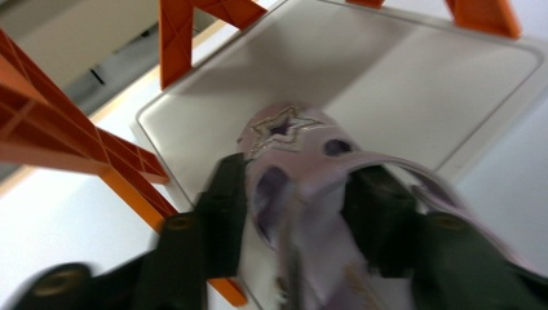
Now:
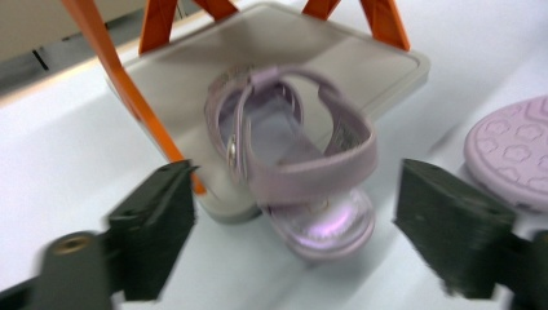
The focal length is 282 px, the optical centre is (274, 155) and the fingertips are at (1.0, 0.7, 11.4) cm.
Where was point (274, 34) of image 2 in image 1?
[313, 37]
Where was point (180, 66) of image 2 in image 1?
[207, 98]
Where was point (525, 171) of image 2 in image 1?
out of view
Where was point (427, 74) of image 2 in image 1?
out of view
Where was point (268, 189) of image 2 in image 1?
out of view
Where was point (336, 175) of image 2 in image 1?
out of view
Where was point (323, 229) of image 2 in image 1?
out of view
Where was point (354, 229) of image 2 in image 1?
out of view
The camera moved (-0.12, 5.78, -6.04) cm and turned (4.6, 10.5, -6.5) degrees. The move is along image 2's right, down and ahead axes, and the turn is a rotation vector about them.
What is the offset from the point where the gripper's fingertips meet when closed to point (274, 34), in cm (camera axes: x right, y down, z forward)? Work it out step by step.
Same point in image 1: (313, 37)
Lens distortion: small
Without the rotation = (313, 37) rotated by (-4.6, -10.5, 6.5) degrees = (272, 66)
Disparity in y = 66 - 34 = 32 px
Pixels from centre = 66 - 155 = -89 px
Depth = (focal length * move down - pixels from centre * move ahead) / disparity = (282 * 5.78 - (-89) * (-6.04)) / 32 = (1629.96 - 537.56) / 32 = 1092.4 / 32 = 34.1 cm
Right of the camera ~ 0.1 cm
Down from the camera ~ -14.8 cm
From the fingertips = (right, down, depth) - fingertips = (0.1, -14.8, 34.1) - (1.0, 0.7, 11.4) = (-0.9, -15.5, 22.7) cm
Between the fingers? no
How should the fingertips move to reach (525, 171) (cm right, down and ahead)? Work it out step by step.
Same point in image 1: out of view, so can't triangulate
Depth by eye ~ 15.0 cm
Right of the camera ~ 13.5 cm
Down from the camera ~ 0.9 cm
From the fingertips = (right, down, depth) - fingertips = (13.5, 0.9, 15.0) - (1.0, 0.7, 11.4) = (12.5, 0.2, 3.6) cm
Between the fingers? no
